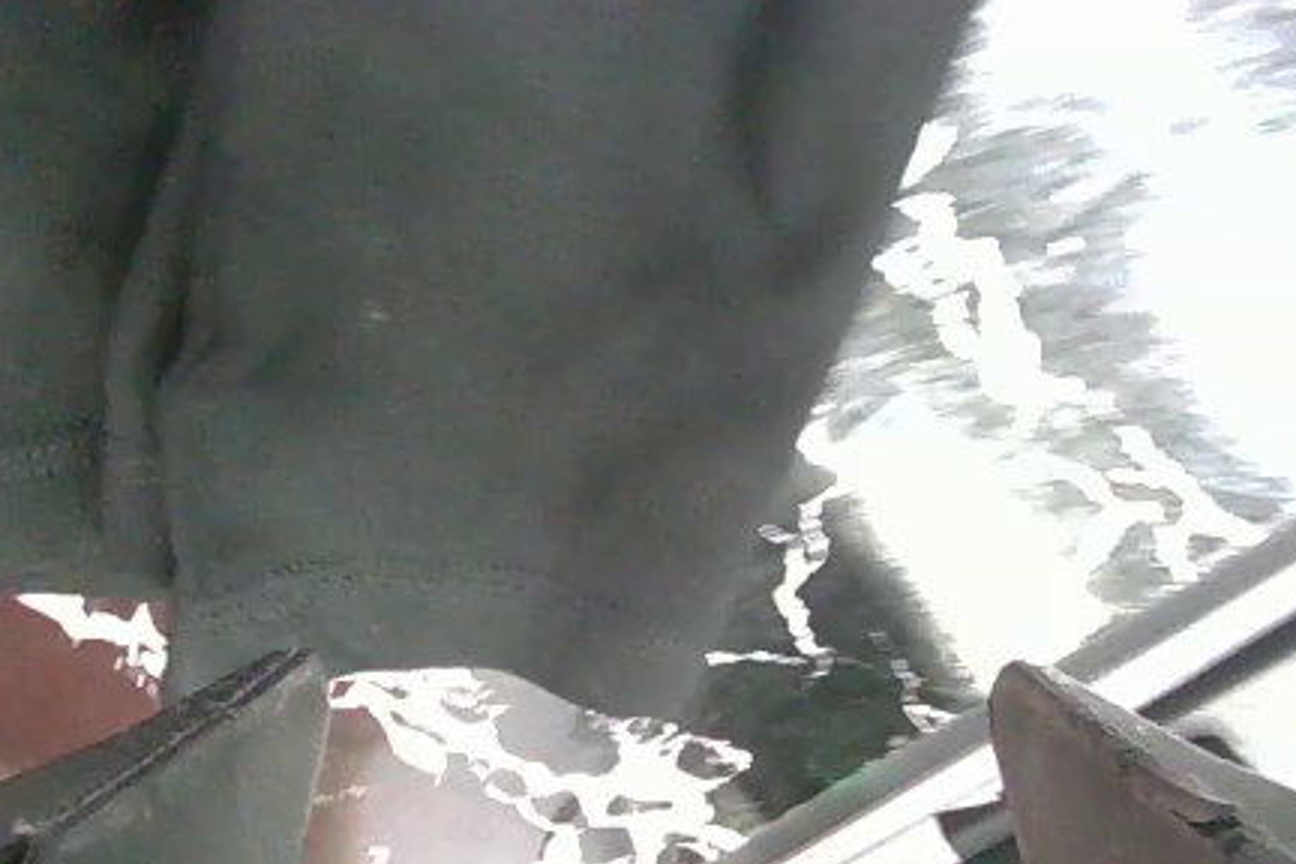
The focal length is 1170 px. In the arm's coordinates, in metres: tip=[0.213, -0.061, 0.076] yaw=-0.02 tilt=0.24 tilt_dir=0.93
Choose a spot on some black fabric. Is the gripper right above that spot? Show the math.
Black fabric: at (319, 223)
Going straight down, the gripper lands at: (607, 392)
Error right in the picture ≈ -0.044 m
Error up in the picture ≈ 0.034 m
Picture right, in the arm's axes = (cos(yaw), sin(yaw)) = (cos(-0.02), sin(-0.02)) = (1.000, -0.020)
Picture up, in the arm's axes = (-sin(yaw), cos(yaw)) = (0.020, 1.000)
Move = error right · picture right + error up · picture up = -0.044 · (1.000, -0.020) + 0.034 · (0.020, 1.000) = (-0.043, 0.035) m
New position = tip + move = (0.213, -0.061) + (-0.043, 0.035) = (0.170, -0.026) m
Distance to move = √((-0.043)² + 0.035²) = 0.055 m
Lined up (within 0.02 m)? 0.055 ≥ 0.02, so no
